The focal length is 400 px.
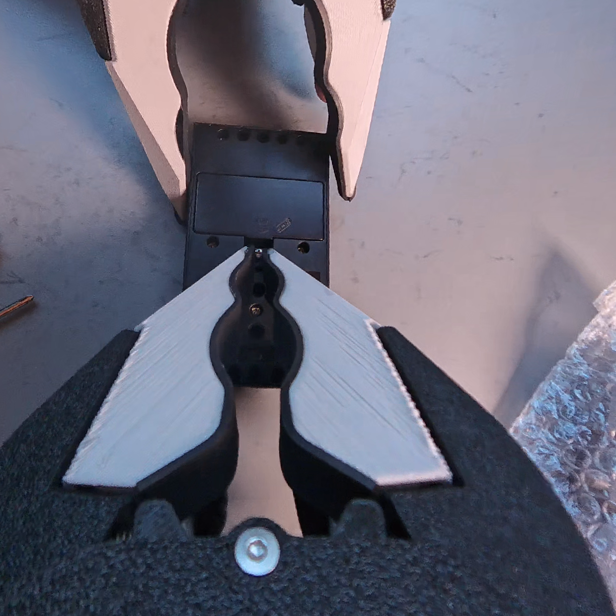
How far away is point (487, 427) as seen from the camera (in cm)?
7.7

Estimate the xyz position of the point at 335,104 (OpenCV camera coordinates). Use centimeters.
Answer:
(0.9, -7.5, 14.6)

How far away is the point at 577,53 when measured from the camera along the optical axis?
0.23m

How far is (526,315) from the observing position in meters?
0.20

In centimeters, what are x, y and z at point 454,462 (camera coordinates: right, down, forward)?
(2.3, 2.5, 7.1)

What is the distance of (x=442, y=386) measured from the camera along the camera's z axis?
0.08 metres

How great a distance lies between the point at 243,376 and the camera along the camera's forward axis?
15.0 centimetres

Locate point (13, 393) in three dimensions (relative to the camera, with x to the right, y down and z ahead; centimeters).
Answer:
(-11.8, 3.4, 14.7)

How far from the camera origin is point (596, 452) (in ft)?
0.54

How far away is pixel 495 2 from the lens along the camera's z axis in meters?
0.23

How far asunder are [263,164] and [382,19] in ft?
0.21

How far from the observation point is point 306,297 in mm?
109

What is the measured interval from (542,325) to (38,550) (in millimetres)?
206

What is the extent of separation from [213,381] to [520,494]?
0.06 meters

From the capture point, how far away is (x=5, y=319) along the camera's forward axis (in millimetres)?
150
